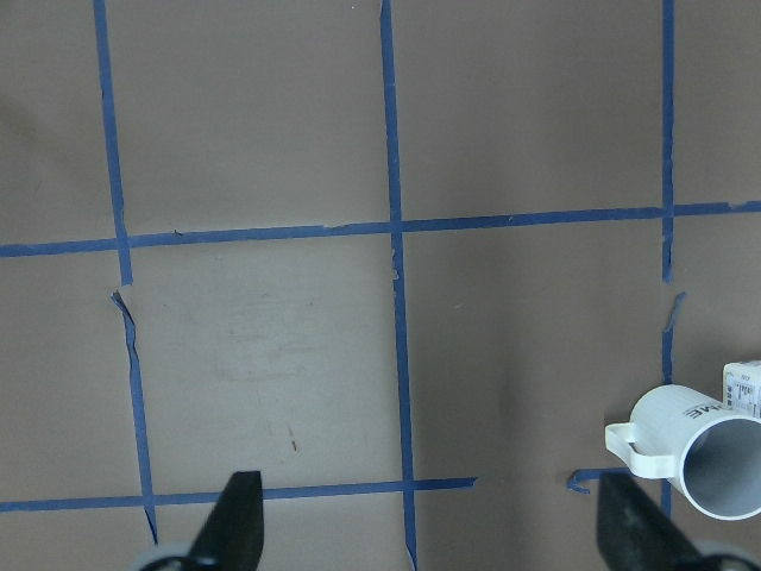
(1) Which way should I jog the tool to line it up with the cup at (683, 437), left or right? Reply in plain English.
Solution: The cup at (683, 437)? right.
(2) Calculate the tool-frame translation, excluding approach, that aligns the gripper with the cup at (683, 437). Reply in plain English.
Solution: It's 21.1 centimetres to the right and 8.4 centimetres down.
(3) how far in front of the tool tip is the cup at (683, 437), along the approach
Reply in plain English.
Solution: 24.8 centimetres along the approach axis.
